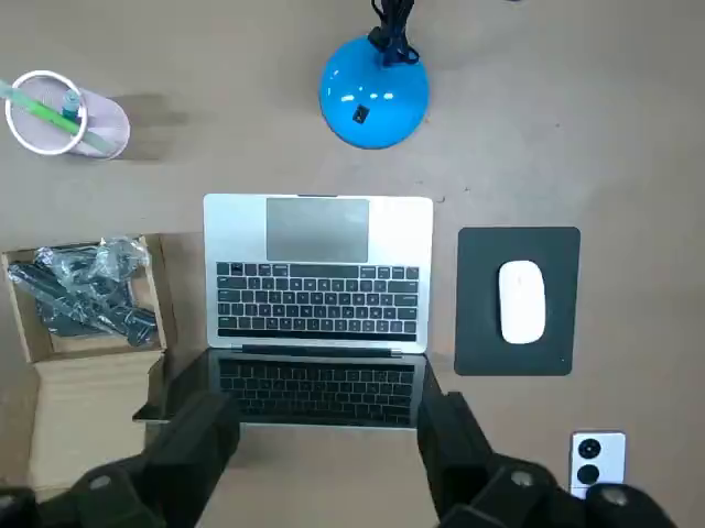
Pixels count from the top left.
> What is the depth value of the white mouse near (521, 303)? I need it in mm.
Looks like 555 mm.
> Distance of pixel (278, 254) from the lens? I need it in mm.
574 mm.
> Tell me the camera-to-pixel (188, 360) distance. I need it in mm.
About 603 mm from the camera.
